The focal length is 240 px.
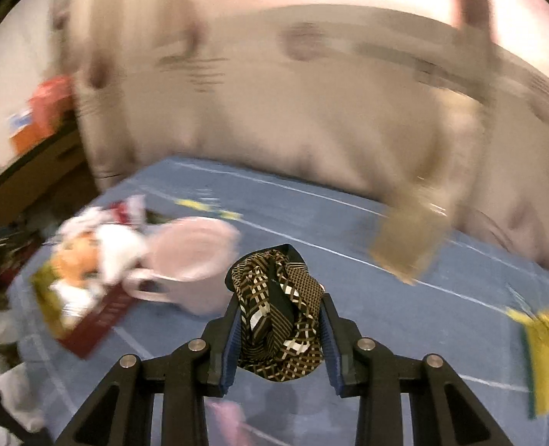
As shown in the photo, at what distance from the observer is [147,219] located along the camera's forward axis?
0.331 meters

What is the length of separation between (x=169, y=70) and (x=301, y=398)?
69.0 cm

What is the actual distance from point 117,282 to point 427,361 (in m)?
0.299

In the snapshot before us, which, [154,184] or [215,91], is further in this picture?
[154,184]

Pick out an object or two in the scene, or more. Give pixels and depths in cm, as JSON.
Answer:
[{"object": "tray", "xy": [91, 324], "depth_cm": 19.8}]

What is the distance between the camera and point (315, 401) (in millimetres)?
173

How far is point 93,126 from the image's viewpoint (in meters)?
0.541

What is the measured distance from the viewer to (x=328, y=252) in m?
0.330

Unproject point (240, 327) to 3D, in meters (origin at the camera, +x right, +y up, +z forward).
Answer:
(-0.015, -0.045, 0.095)

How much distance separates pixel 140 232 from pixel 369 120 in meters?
0.395

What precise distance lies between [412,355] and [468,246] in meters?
0.263

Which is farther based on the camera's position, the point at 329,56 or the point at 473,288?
the point at 329,56

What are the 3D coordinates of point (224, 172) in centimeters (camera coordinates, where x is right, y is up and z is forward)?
(-11.4, 11.5, 52.2)

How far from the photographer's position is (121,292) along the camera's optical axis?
23.9cm

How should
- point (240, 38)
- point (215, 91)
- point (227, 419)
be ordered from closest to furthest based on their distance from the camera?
point (227, 419), point (240, 38), point (215, 91)

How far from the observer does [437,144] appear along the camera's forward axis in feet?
1.005

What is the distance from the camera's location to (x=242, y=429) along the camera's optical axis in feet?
0.486

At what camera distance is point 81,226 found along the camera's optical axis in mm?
252
